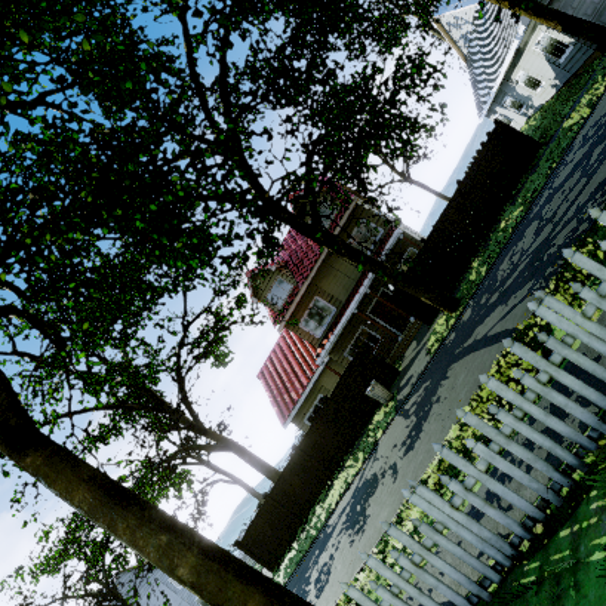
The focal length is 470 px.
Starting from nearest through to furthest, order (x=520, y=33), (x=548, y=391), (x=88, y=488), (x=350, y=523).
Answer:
1. (x=548, y=391)
2. (x=88, y=488)
3. (x=350, y=523)
4. (x=520, y=33)

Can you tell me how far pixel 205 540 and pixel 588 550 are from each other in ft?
22.4

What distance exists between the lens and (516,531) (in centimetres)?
416

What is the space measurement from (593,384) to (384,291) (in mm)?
20826

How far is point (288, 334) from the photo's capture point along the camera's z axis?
101 ft

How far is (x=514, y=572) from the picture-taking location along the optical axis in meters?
4.18

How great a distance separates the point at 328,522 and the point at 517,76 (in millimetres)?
22569

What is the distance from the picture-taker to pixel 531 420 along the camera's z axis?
5481 millimetres

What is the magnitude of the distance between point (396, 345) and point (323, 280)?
5231mm

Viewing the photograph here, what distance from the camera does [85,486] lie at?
869 centimetres

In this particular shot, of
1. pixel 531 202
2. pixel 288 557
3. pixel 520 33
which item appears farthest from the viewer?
pixel 288 557

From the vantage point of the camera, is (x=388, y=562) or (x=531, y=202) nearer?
(x=388, y=562)

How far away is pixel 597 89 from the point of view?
44.5ft

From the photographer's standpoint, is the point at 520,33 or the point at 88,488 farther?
the point at 520,33

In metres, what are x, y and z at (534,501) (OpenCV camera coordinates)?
(2.18, 1.83, 4.51)

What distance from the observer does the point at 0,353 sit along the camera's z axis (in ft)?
68.8

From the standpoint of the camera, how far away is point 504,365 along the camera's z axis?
7.76m

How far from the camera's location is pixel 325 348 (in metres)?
24.6

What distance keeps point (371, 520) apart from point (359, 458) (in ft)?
22.3

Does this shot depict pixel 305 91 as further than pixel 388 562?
Yes

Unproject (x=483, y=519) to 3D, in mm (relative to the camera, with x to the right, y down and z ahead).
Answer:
(2005, 2325, 5333)

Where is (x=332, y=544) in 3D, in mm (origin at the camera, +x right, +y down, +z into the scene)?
(930, 6578, 14004)

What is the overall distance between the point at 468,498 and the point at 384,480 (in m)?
8.33
